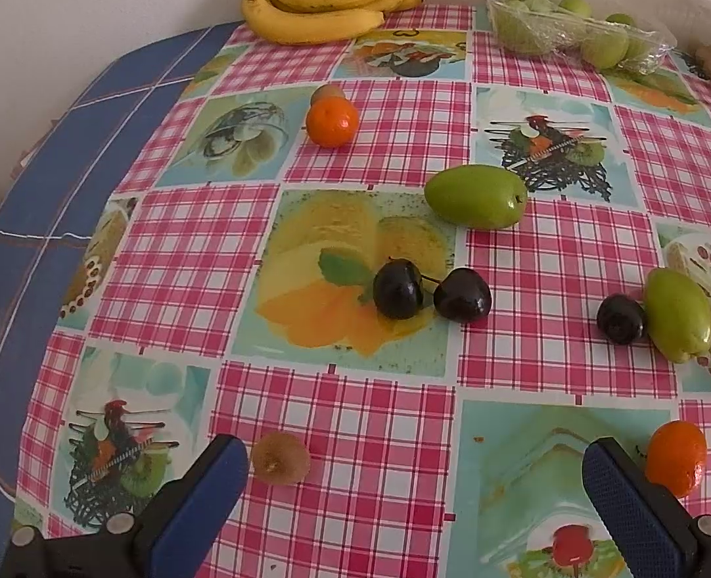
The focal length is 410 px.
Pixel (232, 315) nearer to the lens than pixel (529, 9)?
yes
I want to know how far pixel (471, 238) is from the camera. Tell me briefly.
The camera is 221 millimetres from pixel (471, 238).
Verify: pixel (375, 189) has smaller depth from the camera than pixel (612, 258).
no
